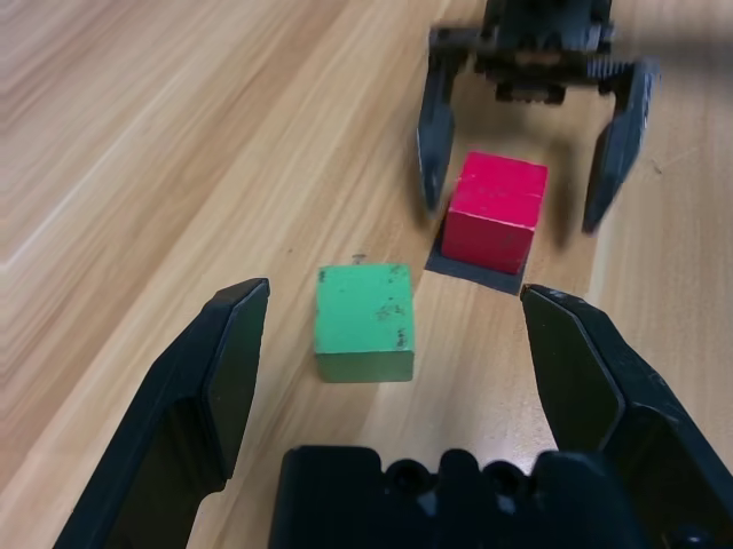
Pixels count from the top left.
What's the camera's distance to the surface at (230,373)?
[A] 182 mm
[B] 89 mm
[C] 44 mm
B
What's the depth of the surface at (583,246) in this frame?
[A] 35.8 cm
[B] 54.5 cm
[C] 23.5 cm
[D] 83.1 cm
C
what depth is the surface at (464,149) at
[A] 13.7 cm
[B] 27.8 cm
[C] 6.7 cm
B
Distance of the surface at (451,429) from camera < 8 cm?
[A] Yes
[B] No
B
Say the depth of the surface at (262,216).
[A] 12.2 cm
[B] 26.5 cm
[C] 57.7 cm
B
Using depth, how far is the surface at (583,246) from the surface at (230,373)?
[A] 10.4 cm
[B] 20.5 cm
B
